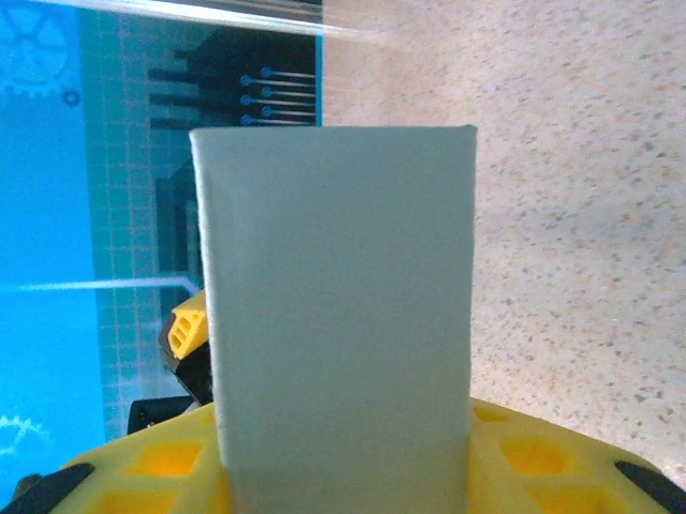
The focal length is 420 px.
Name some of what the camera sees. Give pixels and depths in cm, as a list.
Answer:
- speckled table [557, 161]: 23.3 cm
- paper box [338, 321]: 6.5 cm

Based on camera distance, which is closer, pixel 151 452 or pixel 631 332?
pixel 151 452

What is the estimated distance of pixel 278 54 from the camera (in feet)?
2.646

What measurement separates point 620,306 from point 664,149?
0.239 feet

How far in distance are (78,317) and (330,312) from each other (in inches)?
33.07

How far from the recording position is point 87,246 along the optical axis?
2.436 feet

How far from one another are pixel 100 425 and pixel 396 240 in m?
0.908

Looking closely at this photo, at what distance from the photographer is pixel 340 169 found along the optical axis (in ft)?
0.200

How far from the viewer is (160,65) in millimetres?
748

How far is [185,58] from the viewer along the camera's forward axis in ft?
2.492

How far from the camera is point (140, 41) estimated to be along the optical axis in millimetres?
735

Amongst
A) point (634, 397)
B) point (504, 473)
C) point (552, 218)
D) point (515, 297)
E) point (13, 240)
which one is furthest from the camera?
point (13, 240)

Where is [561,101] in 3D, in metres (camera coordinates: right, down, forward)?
(0.120, -0.089, 0.230)

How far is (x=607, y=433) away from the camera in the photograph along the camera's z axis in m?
0.207

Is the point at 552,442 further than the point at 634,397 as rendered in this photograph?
No

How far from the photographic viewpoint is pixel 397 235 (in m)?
0.063

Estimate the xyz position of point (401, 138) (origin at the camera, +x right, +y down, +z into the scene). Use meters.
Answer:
(0.008, -0.018, 0.061)

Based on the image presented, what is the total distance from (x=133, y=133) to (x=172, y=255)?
229mm
